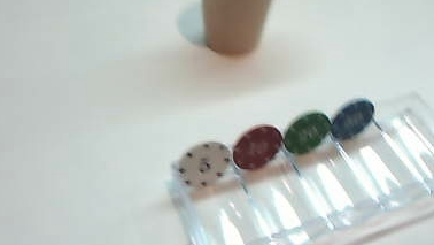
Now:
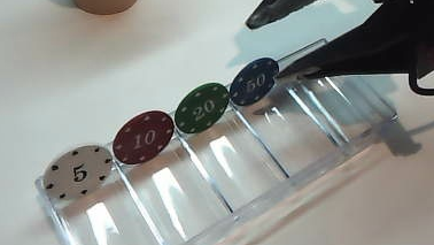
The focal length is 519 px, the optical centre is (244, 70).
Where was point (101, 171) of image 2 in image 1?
[220, 168]
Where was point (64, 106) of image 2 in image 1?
[194, 118]
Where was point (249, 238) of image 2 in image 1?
[339, 243]
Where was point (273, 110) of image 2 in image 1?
[367, 148]
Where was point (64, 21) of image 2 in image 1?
[199, 56]
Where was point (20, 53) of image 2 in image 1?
[163, 75]
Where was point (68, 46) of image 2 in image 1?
[200, 75]
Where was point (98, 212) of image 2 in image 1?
[214, 200]
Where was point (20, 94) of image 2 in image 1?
[160, 105]
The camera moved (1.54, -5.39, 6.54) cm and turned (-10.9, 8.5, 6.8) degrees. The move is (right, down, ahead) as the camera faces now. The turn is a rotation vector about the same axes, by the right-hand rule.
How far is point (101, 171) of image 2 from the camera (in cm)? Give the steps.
Same point in image 1: (220, 168)
Lens distortion: small
With the camera's turn undone = (220, 168) rotated by (10.9, -8.5, -6.8) degrees = (149, 76)
Disparity in y = 76 - 171 = -95 px
Pixels from centre = 76 - 70 = 6 px
Depth = (focal length · move down - pixels from centre · move ahead) / disparity = (519 · (-5.39) - 6 · 6.54) / (-95) = (-2797.41 - 39.24) / (-95) = -2836.65 / (-95) = 29.9 cm
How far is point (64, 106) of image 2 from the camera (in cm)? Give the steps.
Same point in image 1: (194, 118)
Lens distortion: small
With the camera's turn undone = (194, 118) rotated by (10.9, -8.5, -6.8) degrees = (115, 29)
Disparity in y = 29 - 106 = -77 px
Pixels from centre = 29 - 70 = -41 px
Depth = (focal length · move down - pixels from centre · move ahead) / disparity = (519 · (-5.39) - (-41) · 6.54) / (-77) = (-2797.41 - (-268.14)) / (-77) = -2529.27 / (-77) = 32.8 cm
